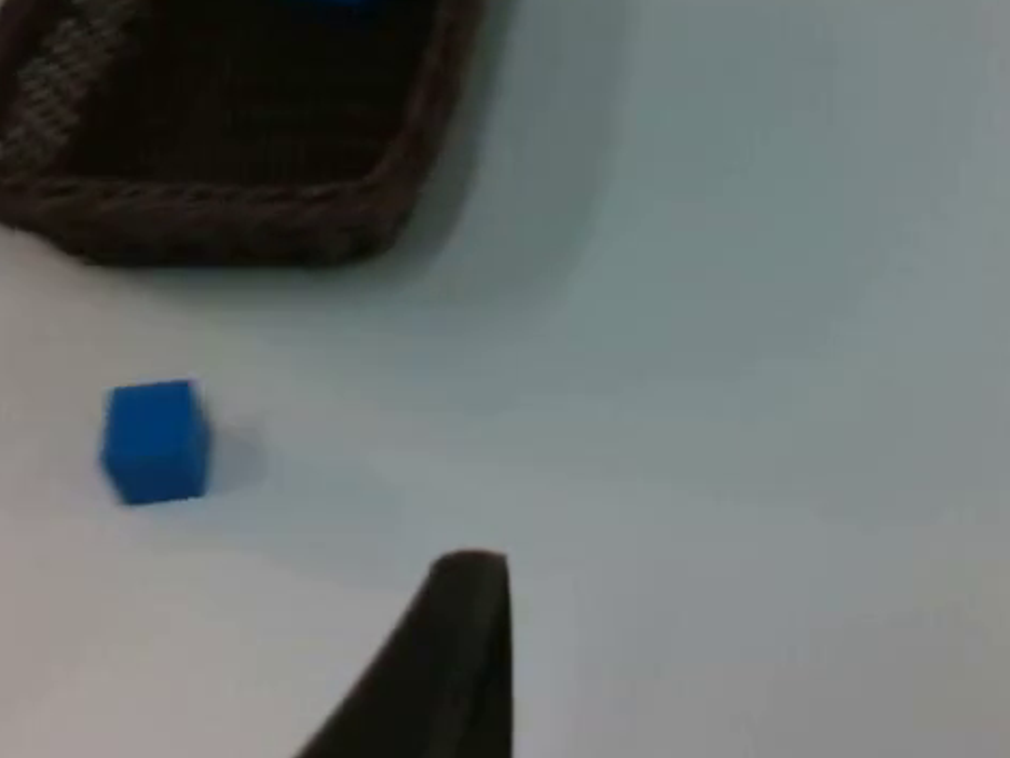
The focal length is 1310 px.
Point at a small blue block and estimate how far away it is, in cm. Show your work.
Position in the image: (158, 437)
Endpoints: (147, 386), (161, 500)
Size in the image = √((161 - 147)² + (500 - 386)²) = 115 px
Physical size ≈ 3.9 cm
Distance = focal length · physical size / size in the image = 1310 · 3.9 / 115 = 44.4 cm
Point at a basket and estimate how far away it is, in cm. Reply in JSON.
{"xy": [147, 109], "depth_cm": 56.3}
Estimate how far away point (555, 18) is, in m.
0.615
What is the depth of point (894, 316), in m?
0.492
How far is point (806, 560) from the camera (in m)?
0.427
